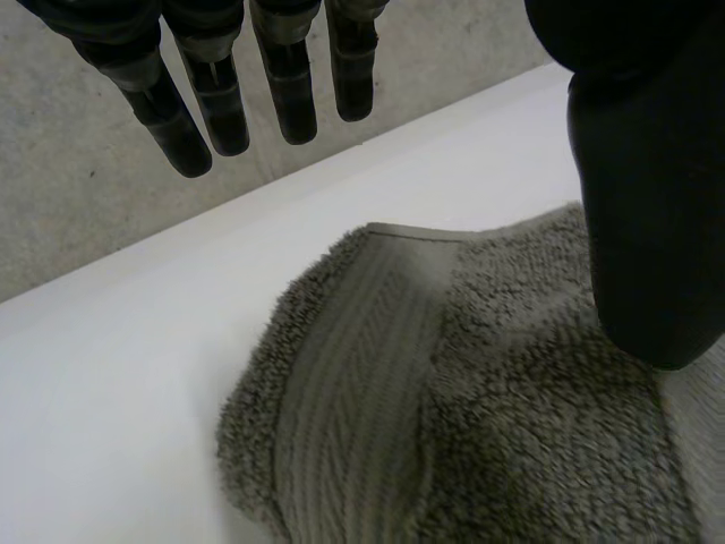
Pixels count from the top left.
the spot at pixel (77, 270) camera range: 57.2 centimetres
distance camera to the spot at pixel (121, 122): 55.0 centimetres
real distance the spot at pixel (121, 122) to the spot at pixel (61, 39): 10.1 centimetres
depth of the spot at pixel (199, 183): 61.3 centimetres
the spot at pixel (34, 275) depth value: 55.4 centimetres
